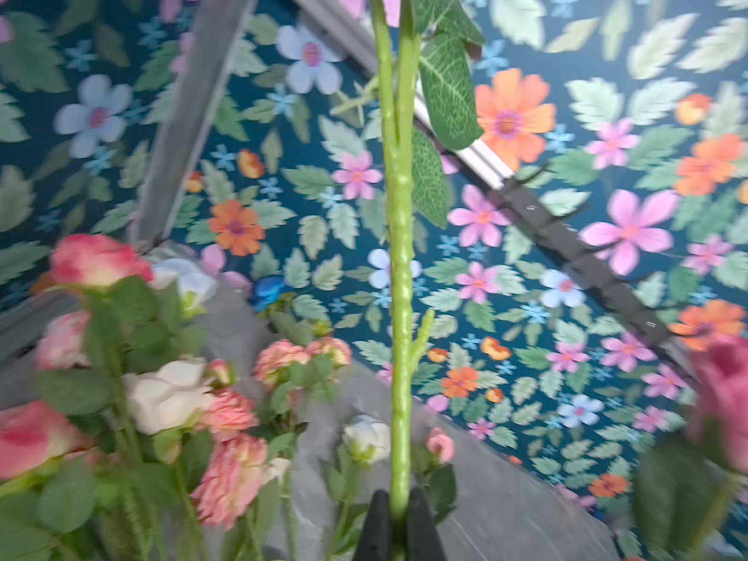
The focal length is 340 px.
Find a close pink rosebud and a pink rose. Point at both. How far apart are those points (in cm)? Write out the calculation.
Close pink rosebud: pixel (59, 352), depth ≈ 28.6 cm
Pink rose: pixel (90, 260), depth ≈ 32.7 cm
Offset in the image plane ≈ 7.8 cm
Depth offset = 32.7 - 28.6 = 4.1 cm
Total distance = √(offset in the image plane² + depth offset²) = √(7.8² + 4.1²) = 8.8 cm
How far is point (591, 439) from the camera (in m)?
0.77
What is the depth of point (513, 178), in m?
0.49
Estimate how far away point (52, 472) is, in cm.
27.1
